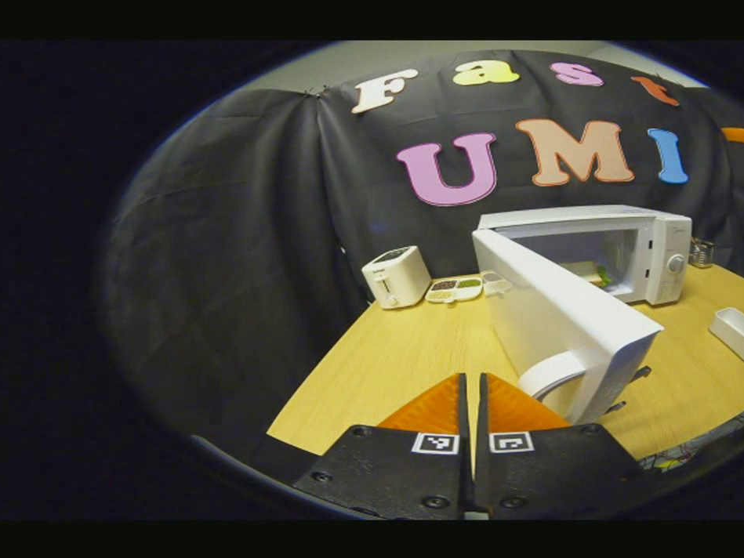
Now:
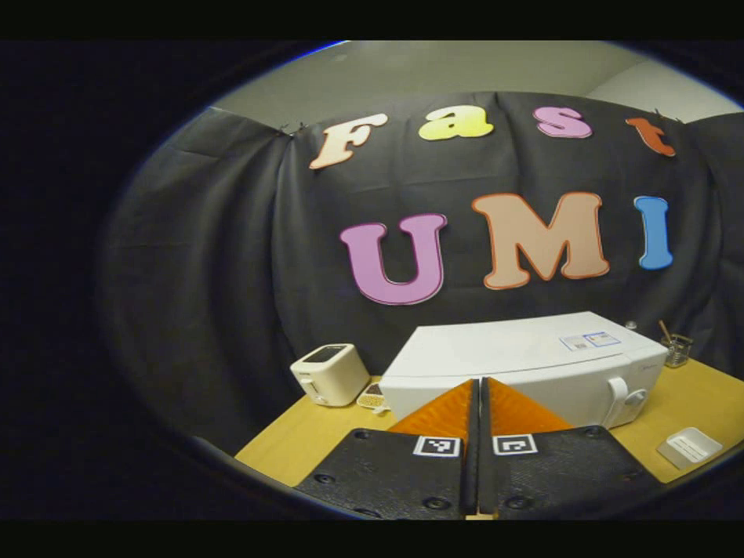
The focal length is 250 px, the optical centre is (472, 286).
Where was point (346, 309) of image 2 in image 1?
[404, 217]
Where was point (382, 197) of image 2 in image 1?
[432, 125]
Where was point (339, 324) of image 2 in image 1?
[400, 232]
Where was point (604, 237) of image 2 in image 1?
[626, 154]
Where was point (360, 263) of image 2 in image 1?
[418, 175]
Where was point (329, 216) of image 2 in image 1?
[383, 144]
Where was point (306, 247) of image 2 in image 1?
[364, 168]
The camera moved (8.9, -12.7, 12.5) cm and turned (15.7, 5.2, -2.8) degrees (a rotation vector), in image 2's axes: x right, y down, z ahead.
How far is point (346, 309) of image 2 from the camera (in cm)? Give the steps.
Match in image 1: (404, 217)
Lens distortion: too large to triangulate
Depth by eye ≈ 64.3 cm
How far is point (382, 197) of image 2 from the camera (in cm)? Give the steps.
Match in image 1: (432, 125)
Lens distortion: too large to triangulate
Depth by eye ≈ 59.6 cm
